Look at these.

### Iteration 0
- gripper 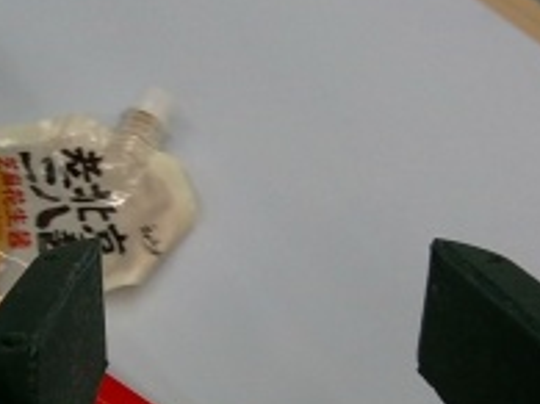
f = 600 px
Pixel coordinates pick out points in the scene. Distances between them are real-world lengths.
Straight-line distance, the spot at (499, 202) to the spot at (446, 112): 7 cm.
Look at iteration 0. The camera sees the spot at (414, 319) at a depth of 25 cm.

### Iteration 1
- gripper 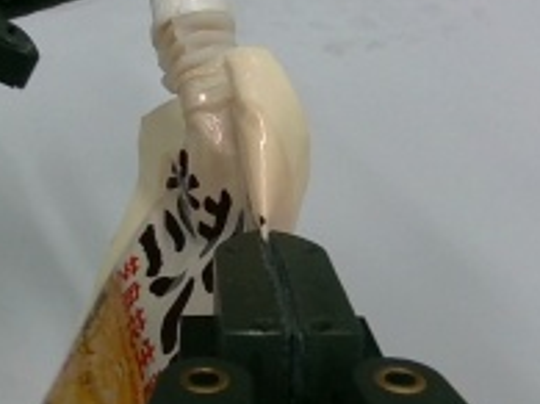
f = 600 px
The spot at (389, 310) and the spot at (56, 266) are 14 cm apart.
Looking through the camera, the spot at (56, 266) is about 25 cm away.
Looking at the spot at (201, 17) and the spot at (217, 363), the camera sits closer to the spot at (217, 363).
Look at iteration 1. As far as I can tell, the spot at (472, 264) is 26 cm from the camera.
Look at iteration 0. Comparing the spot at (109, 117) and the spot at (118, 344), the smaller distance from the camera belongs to the spot at (118, 344).
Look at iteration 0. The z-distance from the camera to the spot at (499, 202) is 31 cm.
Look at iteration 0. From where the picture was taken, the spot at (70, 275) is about 8 cm away.
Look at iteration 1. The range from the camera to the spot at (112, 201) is 27 cm.
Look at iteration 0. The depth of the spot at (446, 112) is 35 cm.
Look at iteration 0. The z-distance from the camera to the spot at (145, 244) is 23 cm.
